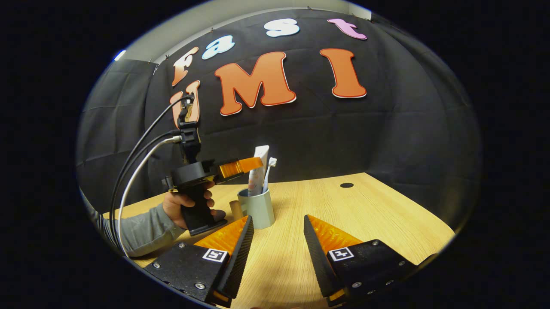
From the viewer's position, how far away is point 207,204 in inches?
9.01

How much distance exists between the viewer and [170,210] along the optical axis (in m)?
0.176

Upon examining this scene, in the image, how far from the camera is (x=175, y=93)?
2.035ft

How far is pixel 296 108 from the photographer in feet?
1.760

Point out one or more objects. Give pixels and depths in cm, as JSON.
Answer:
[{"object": "pale blue-grey cup", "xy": [258, 209], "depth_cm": 29.2}, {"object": "white toothbrush", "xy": [271, 163], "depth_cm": 32.4}, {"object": "wooden table", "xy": [365, 214], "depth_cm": 26.2}, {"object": "wooden handle", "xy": [235, 209], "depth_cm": 26.0}]

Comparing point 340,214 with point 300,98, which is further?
point 300,98

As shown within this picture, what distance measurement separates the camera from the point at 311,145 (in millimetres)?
586

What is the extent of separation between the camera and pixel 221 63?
50.3 cm

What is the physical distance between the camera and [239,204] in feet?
0.870

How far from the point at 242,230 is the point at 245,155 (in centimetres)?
58.0

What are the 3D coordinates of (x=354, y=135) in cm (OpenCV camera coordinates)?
(34.4, -11.3, 52.6)

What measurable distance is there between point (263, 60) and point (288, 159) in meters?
0.546

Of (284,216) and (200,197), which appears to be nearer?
(200,197)

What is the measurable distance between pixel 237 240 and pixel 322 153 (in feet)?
1.846

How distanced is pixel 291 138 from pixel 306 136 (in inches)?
2.60

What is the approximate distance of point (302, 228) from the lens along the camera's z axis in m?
0.277

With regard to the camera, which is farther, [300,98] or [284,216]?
[300,98]

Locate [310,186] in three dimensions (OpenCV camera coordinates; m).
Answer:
(0.145, 0.131, 0.558)
